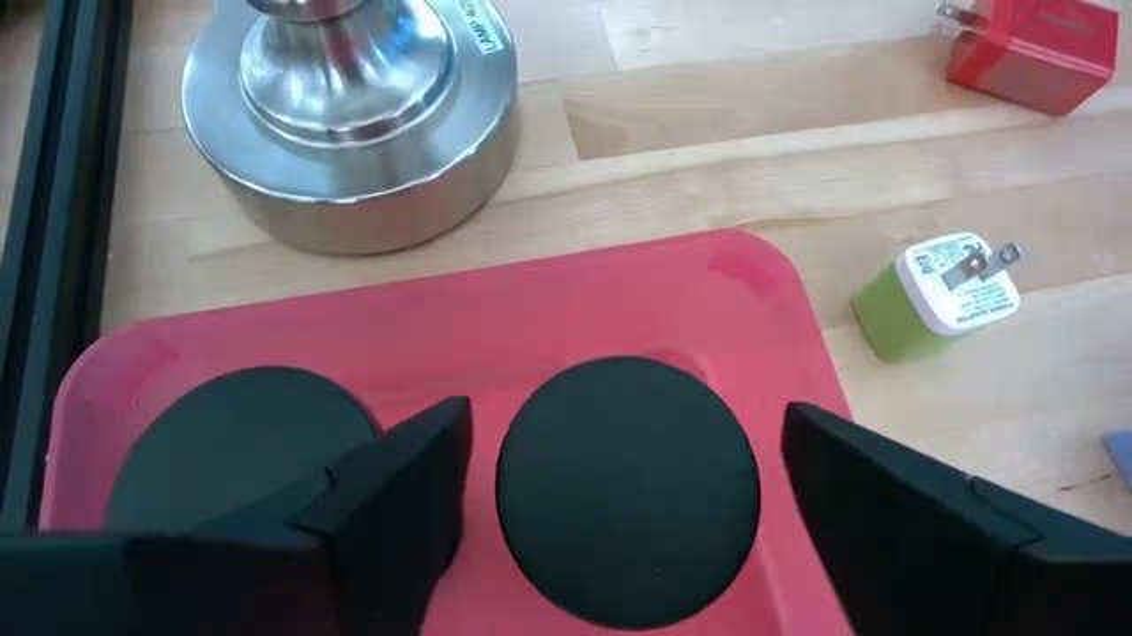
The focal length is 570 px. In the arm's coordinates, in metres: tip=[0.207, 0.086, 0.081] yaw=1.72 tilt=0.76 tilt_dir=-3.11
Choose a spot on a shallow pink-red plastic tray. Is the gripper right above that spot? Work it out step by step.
Shallow pink-red plastic tray: at (743, 302)
Spot straight below the gripper: (624, 423)
Error right in the image ≈ 0.048 m
Error up in the image ≈ 0.048 m
Image right, in the arm's axes = (cos(yaw), sin(yaw)) = (cos(1.72), sin(1.72)) = (-0.149, 0.989)
Image up, in the arm's axes = (-sin(yaw), cos(yaw)) = (-0.989, -0.149)
Move = error right × image right + error up × image up = 0.048 × (-0.149, 0.989) + 0.048 × (-0.989, -0.149) = (-0.055, 0.040) m
New position = tip + move = (0.207, 0.086) + (-0.055, 0.040) = (0.152, 0.126) m
Distance to move = √((-0.055)² + 0.040²) = 0.068 m
Lined up (within 0.02 m)? 0.068 ≥ 0.02, so no
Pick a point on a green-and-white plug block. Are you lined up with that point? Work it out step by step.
Green-and-white plug block: at (936, 295)
Spot straight below the gripper: (624, 423)
Error right in the image ≈ 0.116 m
Error up in the image ≈ 0.056 m
Image right, in the arm's axes = (cos(yaw), sin(yaw)) = (cos(1.72), sin(1.72)) = (-0.149, 0.989)
Image up, in the arm's axes = (-sin(yaw), cos(yaw)) = (-0.989, -0.149)
Move = error right × image right + error up × image up = 0.116 × (-0.149, 0.989) + 0.056 × (-0.989, -0.149) = (-0.073, 0.106) m
New position = tip + move = (0.207, 0.086) + (-0.073, 0.106) = (0.134, 0.192) m
Distance to move = √((-0.073)² + 0.106²) = 0.129 m
Lined up (within 0.02 m)? 0.129 ≥ 0.02, so no
